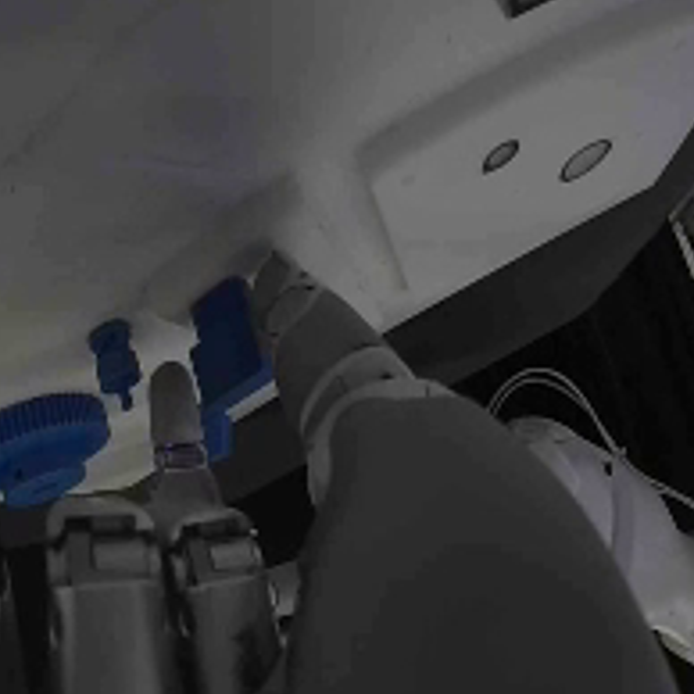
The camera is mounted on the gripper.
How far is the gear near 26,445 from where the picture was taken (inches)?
approx. 5.8 in
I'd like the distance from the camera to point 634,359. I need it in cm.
approx. 124.4 cm
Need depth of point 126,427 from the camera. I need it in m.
approx. 0.217 m
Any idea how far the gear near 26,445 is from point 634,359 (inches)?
approx. 56.6 in
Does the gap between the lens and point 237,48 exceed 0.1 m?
nope
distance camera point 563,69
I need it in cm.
approx. 12.0 cm
